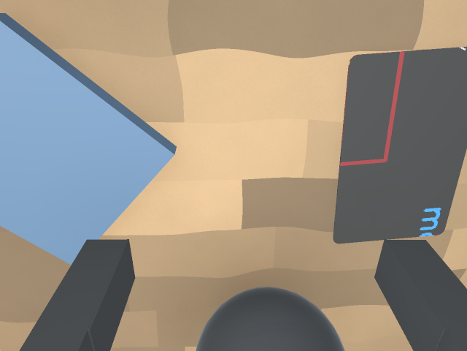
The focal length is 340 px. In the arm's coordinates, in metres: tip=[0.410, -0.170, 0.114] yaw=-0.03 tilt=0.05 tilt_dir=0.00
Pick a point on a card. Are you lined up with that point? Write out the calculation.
Card: pixel (401, 144)
Spot straight below the gripper: (247, 207)
Offset right in the image ≈ 0.063 m
Offset up in the image ≈ 0.029 m
Image right, in the arm's axes = (cos(yaw), sin(yaw)) = (cos(-0.03), sin(-0.03)) = (1.000, -0.030)
Image up, in the arm's axes = (-sin(yaw), cos(yaw)) = (0.030, 1.000)
Move = offset right · image right + offset up · image up = 0.063 · (1.000, -0.030) + 0.029 · (0.030, 1.000) = (0.064, 0.027) m
Goal = tip + move = (0.410, -0.170) + (0.064, 0.027) = (0.474, -0.143) m
Distance to move = √(0.064² + 0.027²) = 0.069 m
Lined up (within 0.02 m)? 0.069 ≥ 0.02, so no
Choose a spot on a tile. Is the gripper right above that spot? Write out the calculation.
Tile: pixel (66, 148)
Spot straight below the gripper: (247, 207)
Offset right in the image ≈ -0.069 m
Offset up in the image ≈ 0.032 m
Image right, in the arm's axes = (cos(yaw), sin(yaw)) = (cos(-0.03), sin(-0.03)) = (1.000, -0.030)
Image up, in the arm's axes = (-sin(yaw), cos(yaw)) = (0.030, 1.000)
Move = offset right · image right + offset up · image up = -0.069 · (1.000, -0.030) + 0.032 · (0.030, 1.000) = (-0.068, 0.034) m
Goal = tip + move = (0.410, -0.170) + (-0.068, 0.034) = (0.342, -0.136) m
Distance to move = √((-0.068)² + 0.034²) = 0.076 m
Lined up (within 0.02 m)? 0.076 ≥ 0.02, so no
